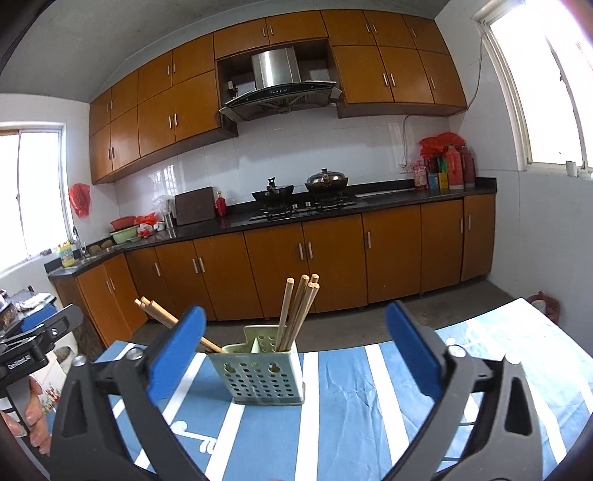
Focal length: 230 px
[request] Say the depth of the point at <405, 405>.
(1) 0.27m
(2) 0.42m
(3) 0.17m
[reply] (1) 0.27m
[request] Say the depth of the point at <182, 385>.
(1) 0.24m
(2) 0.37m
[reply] (2) 0.37m
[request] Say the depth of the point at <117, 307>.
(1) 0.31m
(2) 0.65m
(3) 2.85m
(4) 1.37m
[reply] (4) 1.37m
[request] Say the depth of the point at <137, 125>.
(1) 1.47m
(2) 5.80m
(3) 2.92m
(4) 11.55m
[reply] (1) 1.47m
